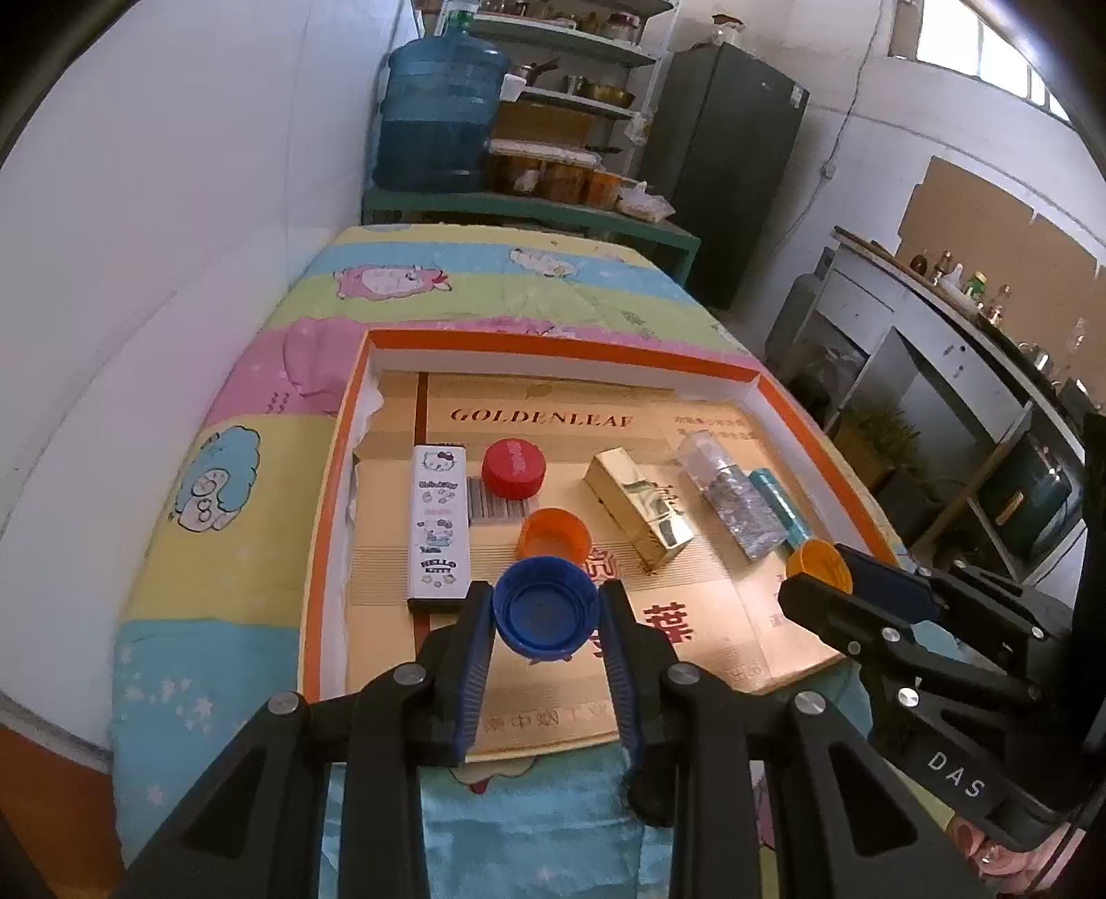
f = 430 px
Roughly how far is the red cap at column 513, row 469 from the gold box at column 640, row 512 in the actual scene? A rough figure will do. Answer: 6 centimeters
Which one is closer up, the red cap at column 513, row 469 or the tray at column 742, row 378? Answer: the red cap
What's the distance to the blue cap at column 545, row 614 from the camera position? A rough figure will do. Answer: 12 centimeters
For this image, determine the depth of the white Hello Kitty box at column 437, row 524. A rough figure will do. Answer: 17 centimeters
